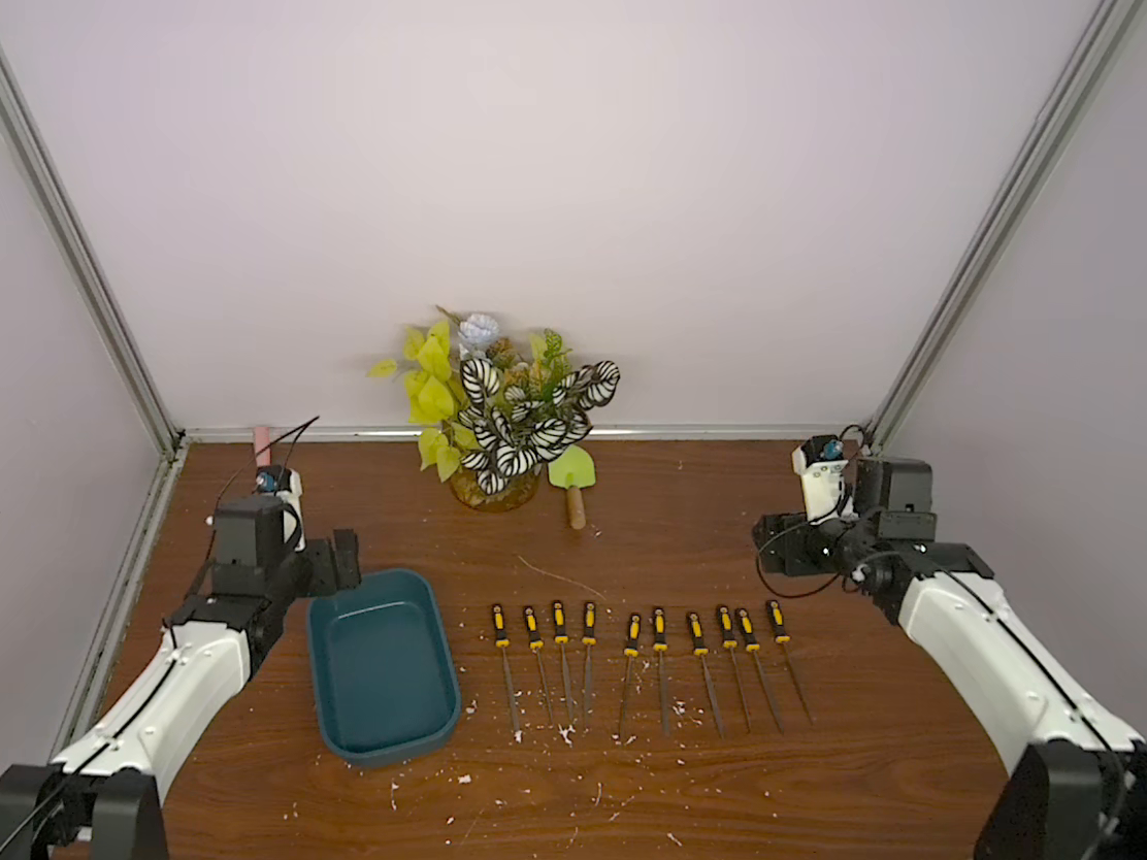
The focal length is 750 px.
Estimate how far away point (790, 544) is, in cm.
79.6
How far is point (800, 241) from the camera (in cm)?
99.9
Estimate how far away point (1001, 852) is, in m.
0.463
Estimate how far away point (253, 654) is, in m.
0.642
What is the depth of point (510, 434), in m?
0.895
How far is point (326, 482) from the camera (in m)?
1.189
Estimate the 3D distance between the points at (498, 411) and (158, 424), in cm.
64.8
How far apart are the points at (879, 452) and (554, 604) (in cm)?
66.9
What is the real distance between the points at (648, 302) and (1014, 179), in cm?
45.6
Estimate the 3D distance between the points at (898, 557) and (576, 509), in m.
0.536
